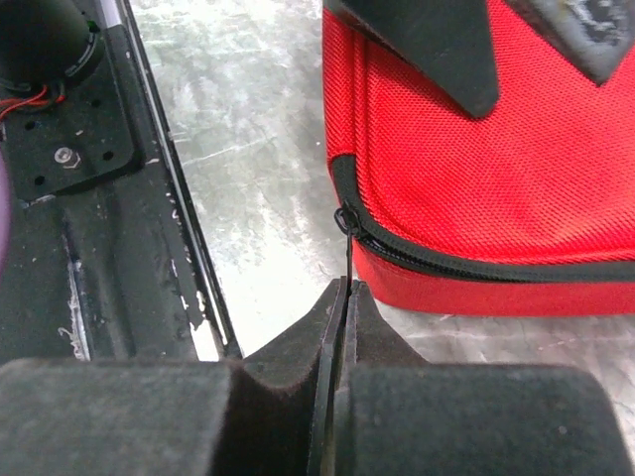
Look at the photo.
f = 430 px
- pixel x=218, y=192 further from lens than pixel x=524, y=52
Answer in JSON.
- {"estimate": true}
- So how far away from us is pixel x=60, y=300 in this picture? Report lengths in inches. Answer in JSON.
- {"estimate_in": 10}
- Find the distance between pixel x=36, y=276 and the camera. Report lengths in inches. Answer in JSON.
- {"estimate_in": 10}
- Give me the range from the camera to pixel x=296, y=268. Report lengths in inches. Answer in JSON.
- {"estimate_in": 9}
